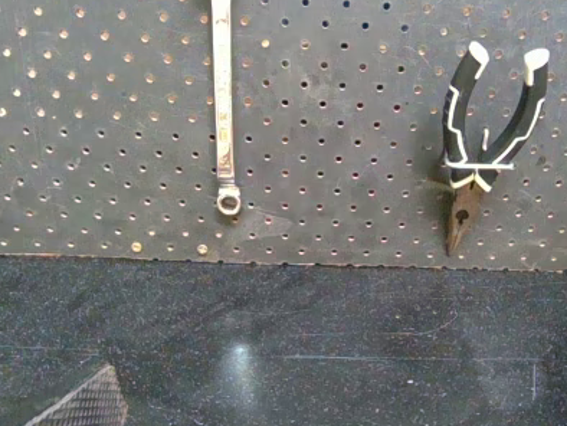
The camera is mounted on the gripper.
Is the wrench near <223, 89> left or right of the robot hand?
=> left
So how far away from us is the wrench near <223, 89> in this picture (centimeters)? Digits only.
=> 31.8
